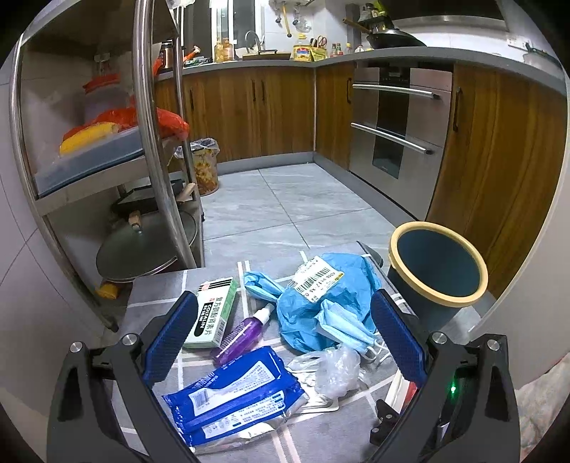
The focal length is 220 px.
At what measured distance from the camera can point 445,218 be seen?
0.630 m

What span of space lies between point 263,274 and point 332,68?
4.307 ft

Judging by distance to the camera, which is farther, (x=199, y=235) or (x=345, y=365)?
(x=199, y=235)

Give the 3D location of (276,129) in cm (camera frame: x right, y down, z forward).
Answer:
(-4.5, -73.0, 141.3)

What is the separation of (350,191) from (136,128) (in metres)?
1.163

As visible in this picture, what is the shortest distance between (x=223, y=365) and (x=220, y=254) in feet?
1.975

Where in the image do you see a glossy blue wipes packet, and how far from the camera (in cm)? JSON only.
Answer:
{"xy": [235, 399], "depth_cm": 19.3}

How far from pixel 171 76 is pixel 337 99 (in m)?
1.043

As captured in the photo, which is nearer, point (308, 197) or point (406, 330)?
point (406, 330)

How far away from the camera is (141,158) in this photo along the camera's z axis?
12.01 inches

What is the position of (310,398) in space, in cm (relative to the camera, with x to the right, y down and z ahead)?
(3.5, 21.0, 21.9)

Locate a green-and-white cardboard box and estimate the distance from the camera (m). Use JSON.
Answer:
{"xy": [213, 317], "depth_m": 0.293}

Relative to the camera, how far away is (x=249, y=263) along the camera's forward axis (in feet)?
1.445

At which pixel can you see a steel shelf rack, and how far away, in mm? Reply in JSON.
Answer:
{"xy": [149, 149], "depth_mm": 304}

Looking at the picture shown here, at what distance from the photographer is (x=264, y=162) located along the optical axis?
5.048 ft

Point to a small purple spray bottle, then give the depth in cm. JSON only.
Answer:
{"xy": [242, 334], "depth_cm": 28.1}

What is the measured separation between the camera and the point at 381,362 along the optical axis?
0.255 meters

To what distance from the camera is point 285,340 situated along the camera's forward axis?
0.941 feet

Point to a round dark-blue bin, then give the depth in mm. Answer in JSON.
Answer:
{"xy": [434, 274], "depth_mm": 507}

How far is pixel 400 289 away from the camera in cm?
38.3

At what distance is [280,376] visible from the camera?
21.9 cm

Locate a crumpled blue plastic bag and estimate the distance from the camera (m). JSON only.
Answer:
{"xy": [333, 291], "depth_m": 0.310}
